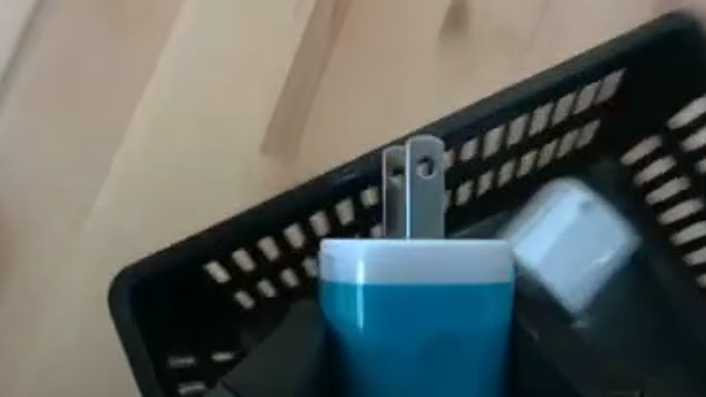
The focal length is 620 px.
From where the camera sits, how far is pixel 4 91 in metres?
0.207

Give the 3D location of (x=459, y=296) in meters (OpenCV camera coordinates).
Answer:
(0.015, 0.014, 0.089)

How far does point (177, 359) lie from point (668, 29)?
5.28 inches

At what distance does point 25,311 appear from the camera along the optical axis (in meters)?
0.186

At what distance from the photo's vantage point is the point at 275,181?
19.5cm

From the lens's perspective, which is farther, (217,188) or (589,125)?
(217,188)

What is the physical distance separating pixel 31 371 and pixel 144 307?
7.2 centimetres

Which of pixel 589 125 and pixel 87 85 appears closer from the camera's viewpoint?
pixel 589 125

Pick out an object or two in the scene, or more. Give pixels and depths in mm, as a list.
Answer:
- teal-and-white plug adapter (413, 338): 88 mm

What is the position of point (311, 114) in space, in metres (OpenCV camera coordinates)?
(-0.013, -0.027, 0.201)

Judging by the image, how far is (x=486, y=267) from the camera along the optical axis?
90 mm

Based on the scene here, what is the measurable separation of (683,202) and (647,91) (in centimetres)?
3.5

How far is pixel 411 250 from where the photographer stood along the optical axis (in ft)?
0.292

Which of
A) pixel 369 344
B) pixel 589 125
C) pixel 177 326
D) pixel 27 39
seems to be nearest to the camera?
pixel 369 344

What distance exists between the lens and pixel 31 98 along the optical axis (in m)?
0.206

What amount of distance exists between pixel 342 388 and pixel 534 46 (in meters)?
0.152

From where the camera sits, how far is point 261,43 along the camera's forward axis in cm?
20.9

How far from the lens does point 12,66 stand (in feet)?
0.687
